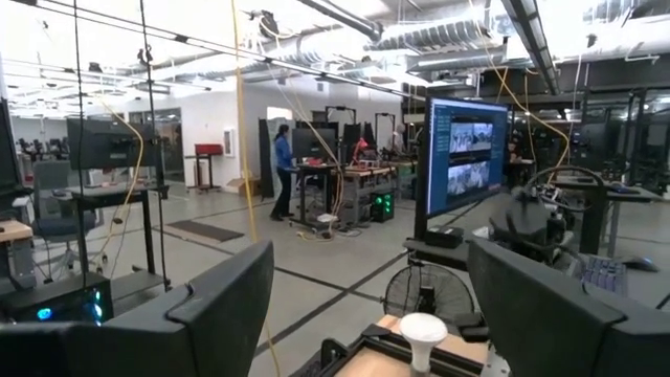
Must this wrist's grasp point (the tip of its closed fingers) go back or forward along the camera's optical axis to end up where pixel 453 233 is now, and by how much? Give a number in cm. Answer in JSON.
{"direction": "forward", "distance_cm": 115.9}

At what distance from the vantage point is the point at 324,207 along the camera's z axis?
208.11 inches

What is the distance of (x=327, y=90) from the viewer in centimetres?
607.9

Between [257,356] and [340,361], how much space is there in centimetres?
164.0

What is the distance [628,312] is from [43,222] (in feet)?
13.014

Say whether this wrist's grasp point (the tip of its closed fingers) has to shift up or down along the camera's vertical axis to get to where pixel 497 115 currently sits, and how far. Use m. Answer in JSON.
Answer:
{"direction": "up", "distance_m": 0.367}

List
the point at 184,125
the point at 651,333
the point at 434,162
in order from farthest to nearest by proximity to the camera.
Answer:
the point at 184,125, the point at 434,162, the point at 651,333

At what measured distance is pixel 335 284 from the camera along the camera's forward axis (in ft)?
10.878

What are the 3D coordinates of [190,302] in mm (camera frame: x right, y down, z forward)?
(-29, 22, 66)

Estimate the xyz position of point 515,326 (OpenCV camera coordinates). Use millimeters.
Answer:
(43, 33, 82)

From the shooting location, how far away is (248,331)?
8.5 centimetres

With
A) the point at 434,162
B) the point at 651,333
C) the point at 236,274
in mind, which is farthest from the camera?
the point at 434,162

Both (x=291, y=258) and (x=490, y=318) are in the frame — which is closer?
(x=490, y=318)

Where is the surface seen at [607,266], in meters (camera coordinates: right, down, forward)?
(0.992, 0.274, 1.232)

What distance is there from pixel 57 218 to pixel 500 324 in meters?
3.976

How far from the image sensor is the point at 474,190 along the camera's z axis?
1.491 m

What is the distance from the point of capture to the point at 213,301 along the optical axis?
6.8 centimetres

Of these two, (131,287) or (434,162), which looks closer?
(434,162)

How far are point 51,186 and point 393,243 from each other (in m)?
3.703

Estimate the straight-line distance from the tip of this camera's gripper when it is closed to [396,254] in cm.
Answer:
411.1

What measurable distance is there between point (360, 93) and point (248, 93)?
6.580 ft

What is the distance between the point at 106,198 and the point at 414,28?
402.2cm

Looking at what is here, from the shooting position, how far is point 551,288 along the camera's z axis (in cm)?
7.1

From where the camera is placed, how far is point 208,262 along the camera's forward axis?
3.772 metres

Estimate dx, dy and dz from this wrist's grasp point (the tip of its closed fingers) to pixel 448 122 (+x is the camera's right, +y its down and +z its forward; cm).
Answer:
(39.3, -27.4, 112.3)

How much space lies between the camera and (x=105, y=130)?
2.532 metres

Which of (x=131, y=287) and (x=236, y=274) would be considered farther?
(x=131, y=287)
